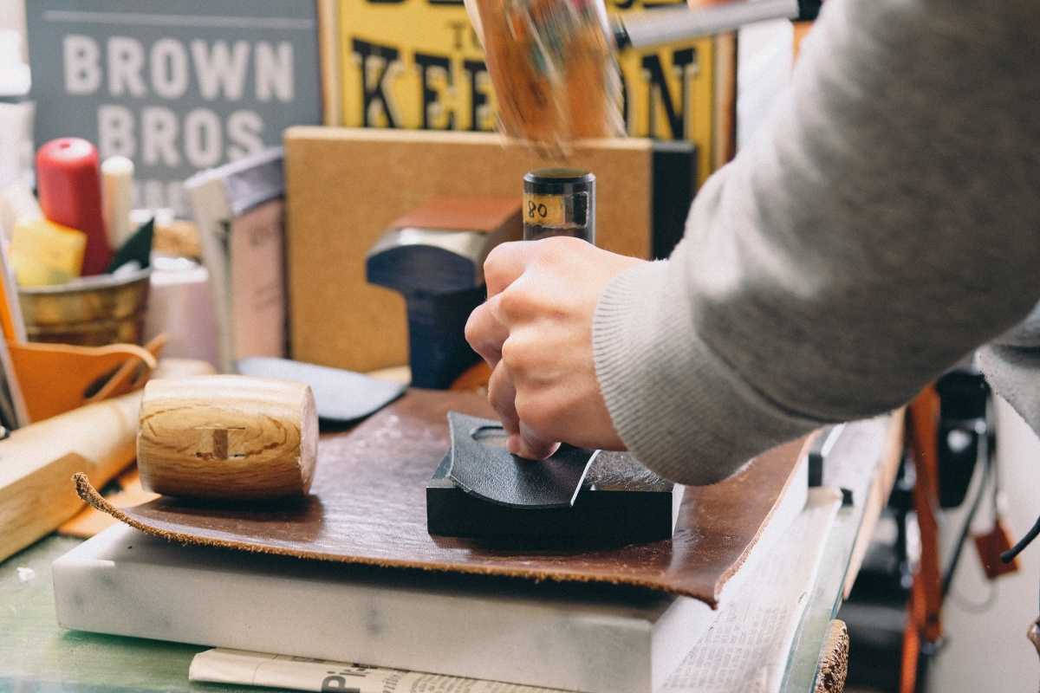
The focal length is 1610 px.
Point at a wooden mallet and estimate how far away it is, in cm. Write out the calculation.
Location: (227, 437)
Endpoints: (137, 436), (316, 439)
Size in pixels = sqrt((316 - 137)^2 + (439 - 436)^2) = 179 px
Physical size: about 9.7 cm
Depth = focal length * physical size / size in pixels = 1610 * 9.7 / 179 = 87.2 cm
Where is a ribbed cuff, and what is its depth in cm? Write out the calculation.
Location: (676, 384)
Endpoints: (605, 290), (738, 467)
Size in pixels = sqrt((738 - 605)^2 + (467 - 290)^2) = 221 px
Physical size: about 10.0 cm
Depth = focal length * physical size / size in pixels = 1610 * 10.0 / 221 = 72.9 cm
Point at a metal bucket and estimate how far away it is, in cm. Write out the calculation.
Location: (87, 310)
Endpoints: (22, 317), (146, 303)
Size in pixels = sqrt((146 - 22)^2 + (317 - 303)^2) = 125 px
Physical size: about 8.9 cm
Depth = focal length * physical size / size in pixels = 1610 * 8.9 / 125 = 114.6 cm
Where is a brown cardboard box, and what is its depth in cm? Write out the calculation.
Location: (397, 186)
Endpoints: (288, 261), (650, 145)
Size in pixels = sqrt((650 - 288)^2 + (261 - 145)^2) = 380 px
Physical size: about 32.5 cm
Depth = focal length * physical size / size in pixels = 1610 * 32.5 / 380 = 137.7 cm
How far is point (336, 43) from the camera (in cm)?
141.3
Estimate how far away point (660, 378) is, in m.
0.725
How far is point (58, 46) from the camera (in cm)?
147.6
